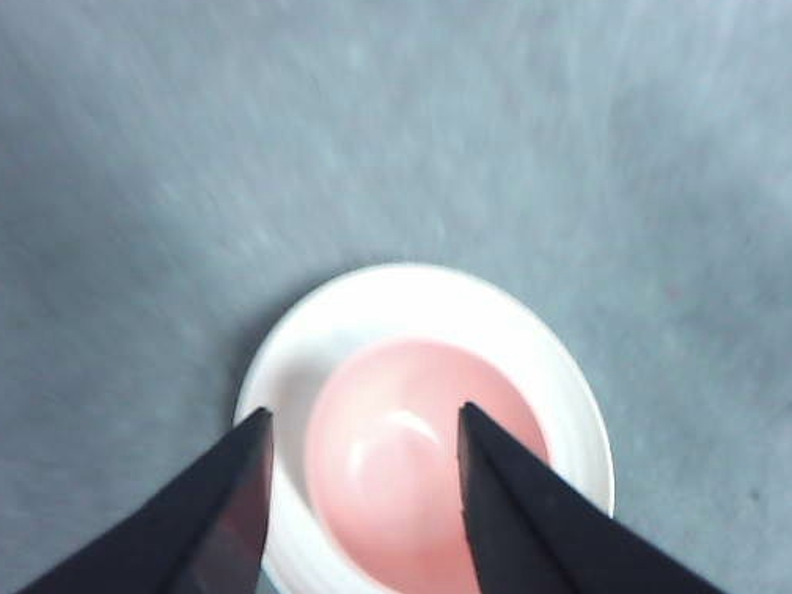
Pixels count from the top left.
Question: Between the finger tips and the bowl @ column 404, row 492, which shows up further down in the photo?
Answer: The bowl @ column 404, row 492

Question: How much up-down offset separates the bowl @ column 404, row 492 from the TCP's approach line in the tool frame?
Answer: Down: 17.7 centimeters

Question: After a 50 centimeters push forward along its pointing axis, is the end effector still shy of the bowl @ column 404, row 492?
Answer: No

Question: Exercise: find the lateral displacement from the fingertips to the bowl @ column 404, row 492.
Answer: Right: 1.8 centimeters

